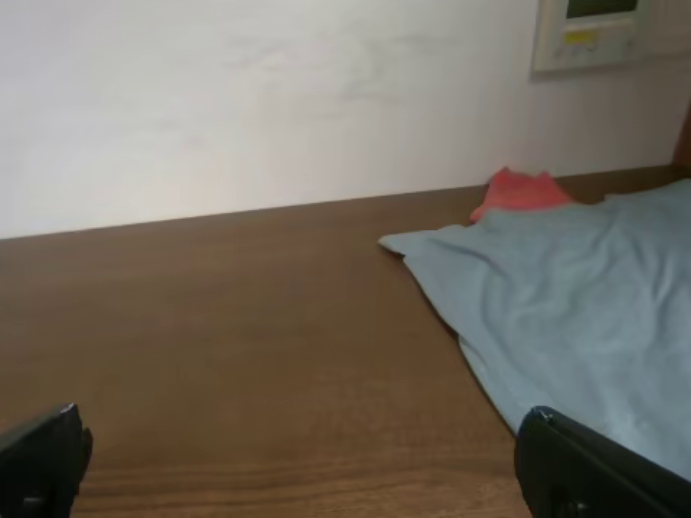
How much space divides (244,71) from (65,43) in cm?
20.0

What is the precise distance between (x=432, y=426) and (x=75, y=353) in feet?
0.97

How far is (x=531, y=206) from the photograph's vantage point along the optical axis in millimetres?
573

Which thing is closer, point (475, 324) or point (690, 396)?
point (690, 396)

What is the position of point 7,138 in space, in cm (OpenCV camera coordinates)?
(-40.9, -14.6, 52.5)

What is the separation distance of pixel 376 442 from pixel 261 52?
44.0 cm

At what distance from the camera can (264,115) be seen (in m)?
0.56

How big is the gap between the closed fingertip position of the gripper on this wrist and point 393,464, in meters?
0.21

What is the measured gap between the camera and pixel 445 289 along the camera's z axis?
0.43 meters

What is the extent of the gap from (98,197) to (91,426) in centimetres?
36.4

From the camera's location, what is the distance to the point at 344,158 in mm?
609

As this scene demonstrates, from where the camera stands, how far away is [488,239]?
488mm

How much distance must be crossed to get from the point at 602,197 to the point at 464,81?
0.22 meters

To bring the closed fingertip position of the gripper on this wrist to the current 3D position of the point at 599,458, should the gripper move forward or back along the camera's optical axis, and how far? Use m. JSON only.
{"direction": "back", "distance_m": 0.020}

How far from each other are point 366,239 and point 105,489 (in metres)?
0.35

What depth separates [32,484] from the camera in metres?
0.07

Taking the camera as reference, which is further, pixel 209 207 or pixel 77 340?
pixel 209 207

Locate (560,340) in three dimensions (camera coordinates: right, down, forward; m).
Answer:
(0.154, 0.059, 0.352)

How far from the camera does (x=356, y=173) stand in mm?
620

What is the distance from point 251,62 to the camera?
1.751 ft

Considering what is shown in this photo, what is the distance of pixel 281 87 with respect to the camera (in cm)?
55.2

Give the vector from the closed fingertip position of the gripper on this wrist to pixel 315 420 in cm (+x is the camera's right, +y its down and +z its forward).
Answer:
(-1.1, 7.3, 21.5)

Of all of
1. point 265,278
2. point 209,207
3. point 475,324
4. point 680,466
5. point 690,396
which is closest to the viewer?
point 680,466

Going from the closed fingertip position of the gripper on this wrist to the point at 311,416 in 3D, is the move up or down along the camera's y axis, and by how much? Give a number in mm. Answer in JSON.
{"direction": "down", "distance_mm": 71}

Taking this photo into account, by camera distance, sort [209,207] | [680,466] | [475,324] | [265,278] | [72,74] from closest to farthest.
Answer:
[680,466]
[475,324]
[265,278]
[72,74]
[209,207]

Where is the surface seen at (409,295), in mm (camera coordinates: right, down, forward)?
(57, 33, 432)
